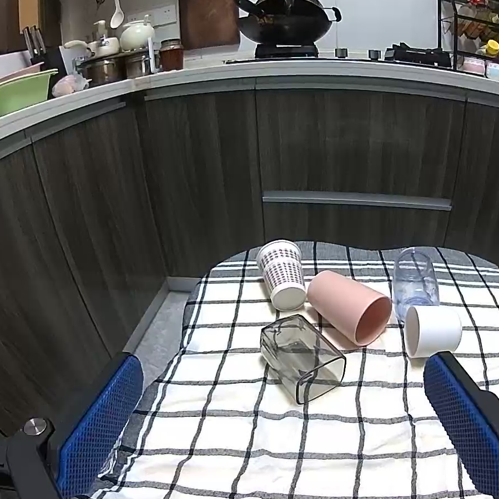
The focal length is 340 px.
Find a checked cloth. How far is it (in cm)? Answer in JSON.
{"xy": [226, 491], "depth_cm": 27.8}
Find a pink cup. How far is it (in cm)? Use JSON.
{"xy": [359, 311], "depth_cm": 41.5}
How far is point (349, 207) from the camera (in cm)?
103.1
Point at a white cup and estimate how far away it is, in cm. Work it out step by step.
Pixel: (279, 260)
Edge pixels: (265, 282), (302, 268)
Apparent size = sqrt((302 - 265)**2 + (282 - 268)**2) = 40 px
Physical size ~ 5.8 cm
Distance = focal length * physical size / apparent size = 340 * 5.8 / 40 = 49.3 cm
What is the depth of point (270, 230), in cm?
111.5
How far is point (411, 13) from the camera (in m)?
1.108
